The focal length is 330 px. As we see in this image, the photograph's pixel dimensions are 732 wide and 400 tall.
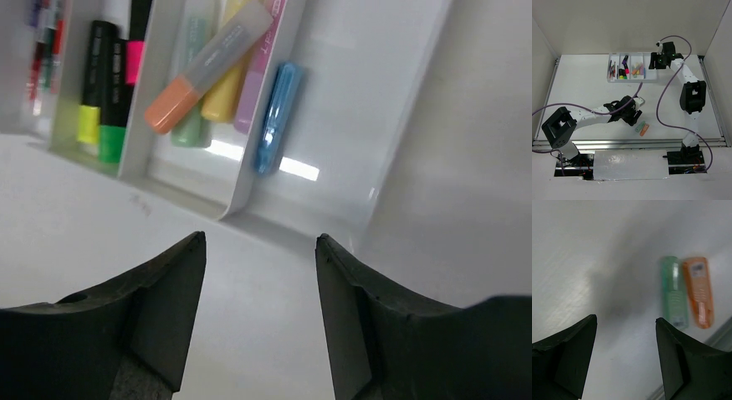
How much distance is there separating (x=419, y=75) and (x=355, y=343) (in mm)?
196

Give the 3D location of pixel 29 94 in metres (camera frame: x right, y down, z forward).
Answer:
(-0.231, -0.102, 0.322)

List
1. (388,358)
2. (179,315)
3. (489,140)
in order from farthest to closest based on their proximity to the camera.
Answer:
(489,140) > (179,315) > (388,358)

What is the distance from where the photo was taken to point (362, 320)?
71mm

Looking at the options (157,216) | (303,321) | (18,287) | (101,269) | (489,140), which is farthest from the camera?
(18,287)

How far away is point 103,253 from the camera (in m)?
0.329

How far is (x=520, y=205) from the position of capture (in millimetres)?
214

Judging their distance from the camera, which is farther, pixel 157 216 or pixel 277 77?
pixel 157 216

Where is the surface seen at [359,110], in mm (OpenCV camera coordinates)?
(67, -64, 234)

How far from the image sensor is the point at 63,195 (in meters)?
0.334

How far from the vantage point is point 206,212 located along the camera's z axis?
0.257m

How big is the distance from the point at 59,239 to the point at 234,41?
0.274m

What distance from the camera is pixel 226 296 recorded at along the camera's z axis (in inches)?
11.49

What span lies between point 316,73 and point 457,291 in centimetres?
18.8

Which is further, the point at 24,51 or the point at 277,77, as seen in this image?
the point at 24,51

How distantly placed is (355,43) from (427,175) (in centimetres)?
10.6

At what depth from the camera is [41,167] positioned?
1.109ft

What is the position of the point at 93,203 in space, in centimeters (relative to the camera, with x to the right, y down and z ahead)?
(-16.9, 0.3, 32.4)

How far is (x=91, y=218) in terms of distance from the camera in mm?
327

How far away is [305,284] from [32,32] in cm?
34.2

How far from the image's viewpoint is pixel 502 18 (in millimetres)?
203

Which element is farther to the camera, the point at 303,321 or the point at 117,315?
the point at 303,321

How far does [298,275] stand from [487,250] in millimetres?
138
